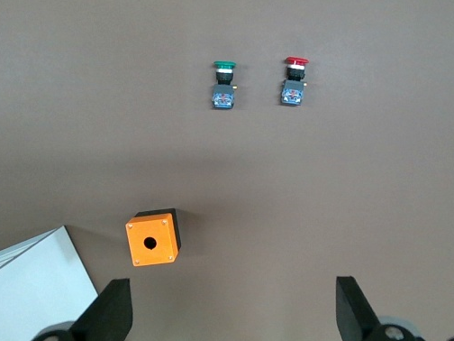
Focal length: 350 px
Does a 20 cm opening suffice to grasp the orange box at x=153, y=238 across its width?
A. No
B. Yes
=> B.
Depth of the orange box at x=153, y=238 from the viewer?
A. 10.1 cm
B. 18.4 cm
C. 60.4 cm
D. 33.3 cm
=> C.
